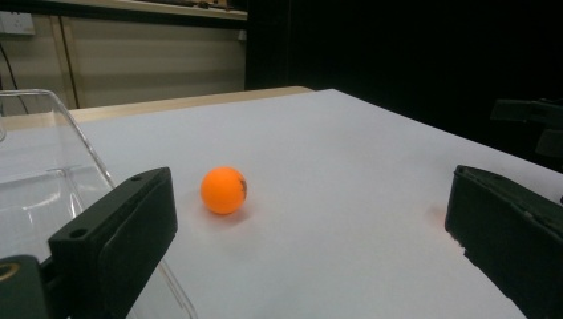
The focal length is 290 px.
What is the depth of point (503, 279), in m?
0.065
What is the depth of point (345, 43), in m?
1.154
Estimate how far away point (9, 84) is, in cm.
113.9
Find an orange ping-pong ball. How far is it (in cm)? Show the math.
Location: (223, 182)
Edge pixels: (223, 166), (223, 214)
Size in pixels = 214 - 166 = 48 px
Real size ≈ 4.0 cm
Distance from the camera = focal length × real size / size in pixels = 290 × 4.0 / 48 = 24.2 cm
